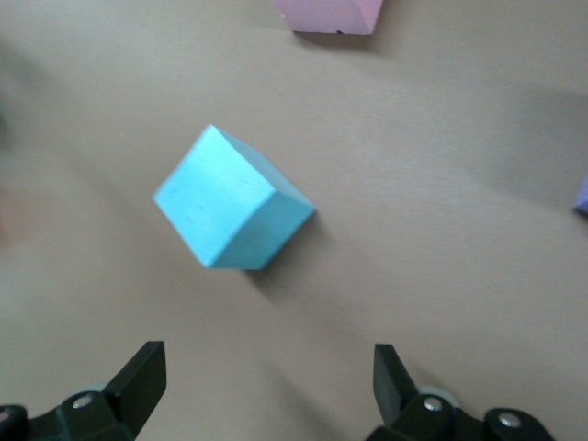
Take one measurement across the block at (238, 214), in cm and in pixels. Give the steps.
Actual size ≈ 8.3 cm
Edge pixels: (180, 162), (277, 250)
Apparent size = sqrt((277 - 180)^2 + (250 - 162)^2) = 131 px
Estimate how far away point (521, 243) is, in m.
0.189
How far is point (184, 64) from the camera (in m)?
0.314
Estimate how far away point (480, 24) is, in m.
0.213
